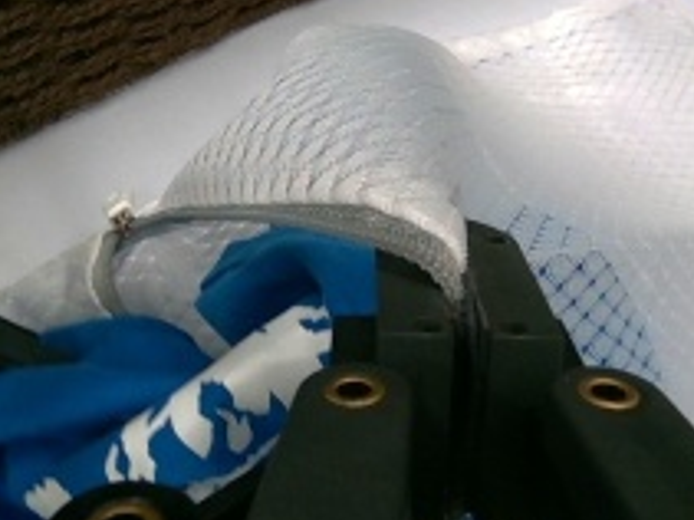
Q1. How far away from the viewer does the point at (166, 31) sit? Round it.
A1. 27cm

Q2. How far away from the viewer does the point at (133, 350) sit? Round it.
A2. 16cm

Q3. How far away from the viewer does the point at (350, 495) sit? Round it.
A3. 6cm

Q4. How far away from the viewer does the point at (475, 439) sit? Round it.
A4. 8cm

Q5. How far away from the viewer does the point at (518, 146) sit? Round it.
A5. 27cm

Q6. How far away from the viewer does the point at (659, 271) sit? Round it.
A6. 25cm

